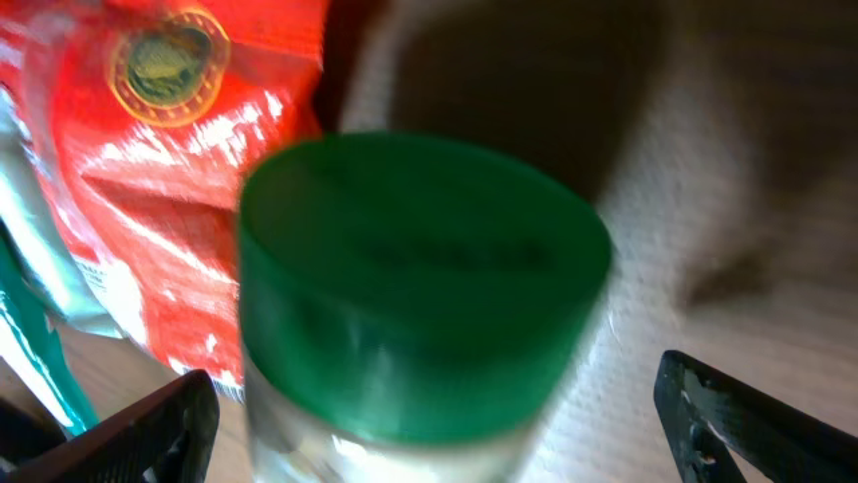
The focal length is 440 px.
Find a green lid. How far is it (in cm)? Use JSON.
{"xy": [426, 255], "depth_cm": 7.2}
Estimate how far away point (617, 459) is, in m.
0.133
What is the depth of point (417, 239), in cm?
7.4
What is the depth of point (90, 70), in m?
0.097
